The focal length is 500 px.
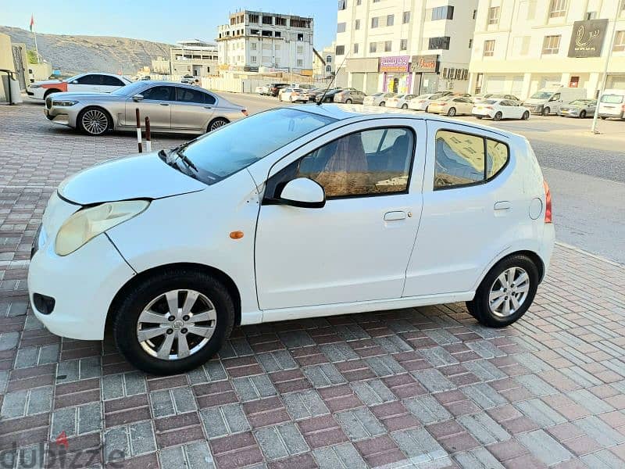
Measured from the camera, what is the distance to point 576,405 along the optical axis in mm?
3225

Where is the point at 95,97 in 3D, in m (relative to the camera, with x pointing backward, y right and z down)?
(-13.05, -5.70, -3.60)

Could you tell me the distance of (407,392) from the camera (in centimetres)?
323

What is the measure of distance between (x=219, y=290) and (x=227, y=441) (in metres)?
0.88

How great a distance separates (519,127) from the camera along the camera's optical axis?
26.5 metres

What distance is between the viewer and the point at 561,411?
3150 millimetres

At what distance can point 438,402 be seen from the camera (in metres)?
3.15

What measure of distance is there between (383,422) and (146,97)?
40.8 feet

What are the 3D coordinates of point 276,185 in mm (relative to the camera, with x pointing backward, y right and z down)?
(-3189, -233, -314)

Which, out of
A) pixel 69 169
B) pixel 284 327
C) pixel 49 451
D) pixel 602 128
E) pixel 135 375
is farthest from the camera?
pixel 602 128

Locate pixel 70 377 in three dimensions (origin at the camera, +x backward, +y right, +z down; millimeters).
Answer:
(-3090, -1505, 887)

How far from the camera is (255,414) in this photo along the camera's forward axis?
290 centimetres

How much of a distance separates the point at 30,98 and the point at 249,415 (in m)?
27.5

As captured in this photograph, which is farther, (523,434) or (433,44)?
(433,44)

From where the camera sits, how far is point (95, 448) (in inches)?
100.0

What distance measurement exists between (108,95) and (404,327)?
467 inches

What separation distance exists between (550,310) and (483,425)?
2110 mm

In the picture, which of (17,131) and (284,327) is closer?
(284,327)

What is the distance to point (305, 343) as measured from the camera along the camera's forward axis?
374 cm

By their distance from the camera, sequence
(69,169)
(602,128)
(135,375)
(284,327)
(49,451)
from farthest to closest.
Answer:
(602,128)
(69,169)
(284,327)
(135,375)
(49,451)

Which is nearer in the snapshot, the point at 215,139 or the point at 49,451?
the point at 49,451

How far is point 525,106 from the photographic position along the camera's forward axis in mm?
36781

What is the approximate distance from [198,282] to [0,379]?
1.33 m
